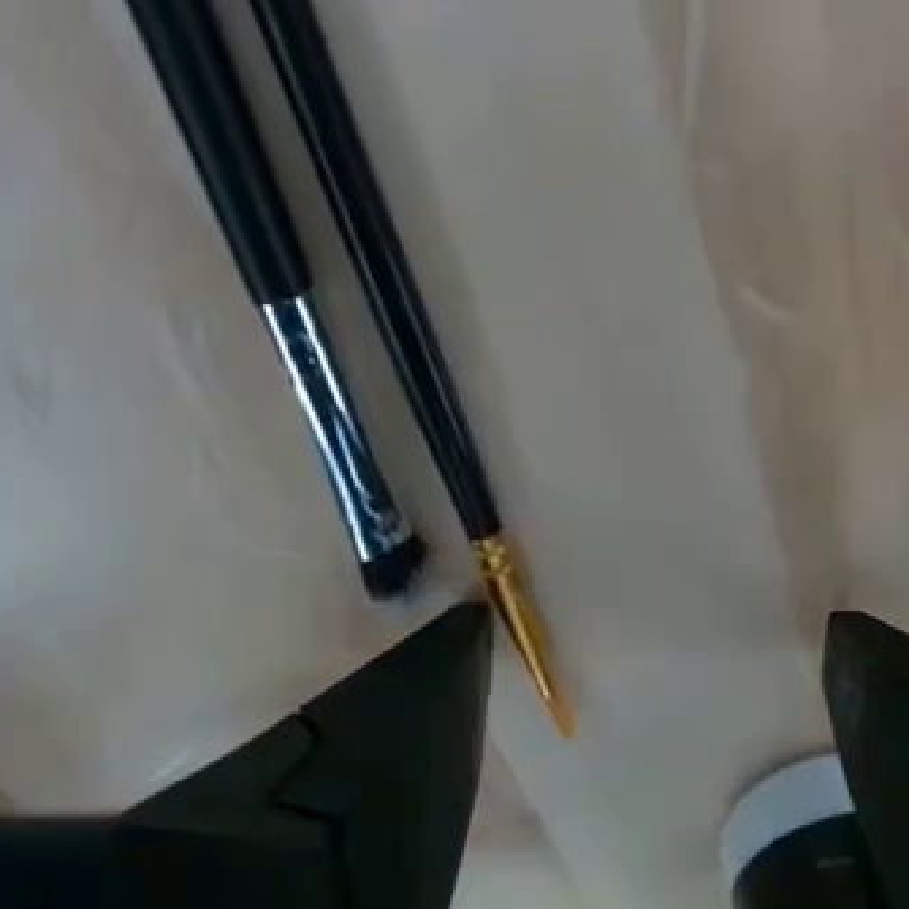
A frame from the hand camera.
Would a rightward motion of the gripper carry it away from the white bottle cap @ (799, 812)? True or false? False
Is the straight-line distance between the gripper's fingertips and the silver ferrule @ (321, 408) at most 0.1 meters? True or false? True
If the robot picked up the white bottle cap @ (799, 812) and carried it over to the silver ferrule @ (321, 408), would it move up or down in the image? Up
